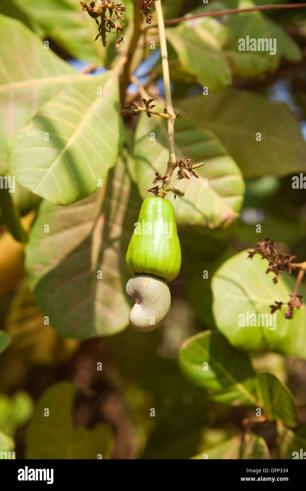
How far does the green cashew apple extend at its longest? Roughly is fine. Answer: Estimated 5 cm.
Is the grey cashew nut located at (148, 301) more than 1 cm in width? Answer yes or no. Answer: yes
What does the brown dried flower cluster located at (180, 176) measure lengthwise? Roughly is fine. Answer: Roughly 4 cm at its longest.
distance from camera to the brown dried flower cluster located at (180, 176)? Roughly is fine. Answer: It's roughly 38 cm from the lens.
